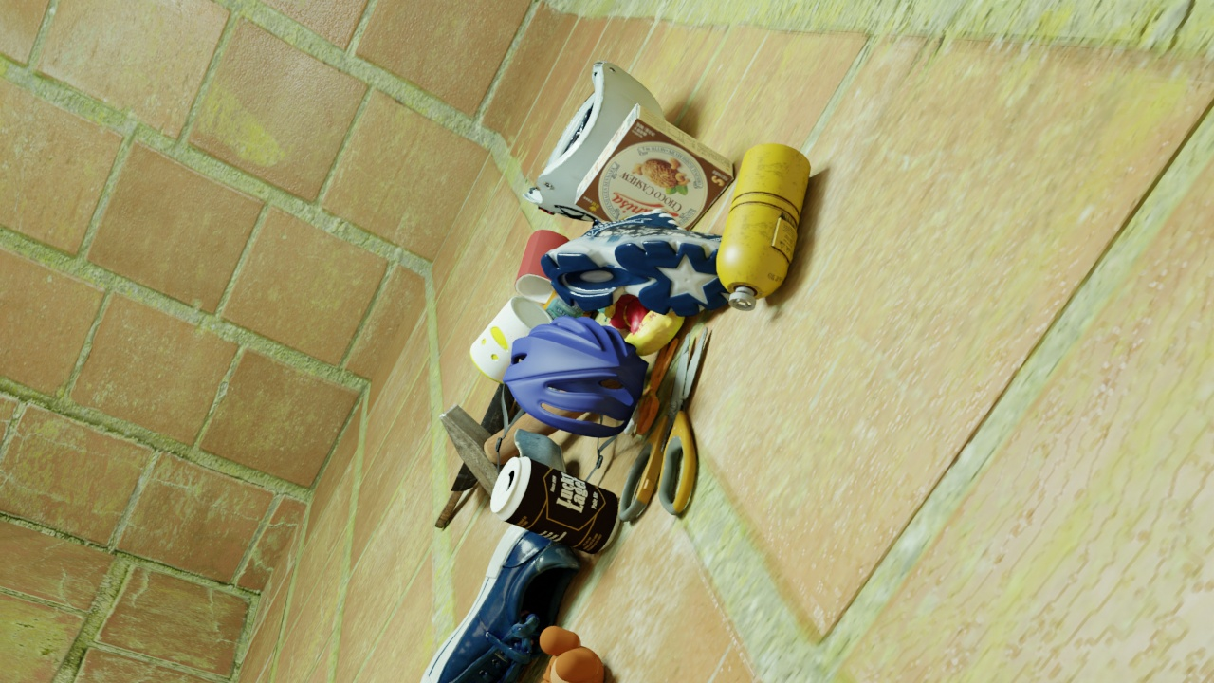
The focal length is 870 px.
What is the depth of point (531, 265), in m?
1.48
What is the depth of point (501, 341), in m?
1.23
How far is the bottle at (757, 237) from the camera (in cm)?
85.4
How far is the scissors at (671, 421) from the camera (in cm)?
91.7
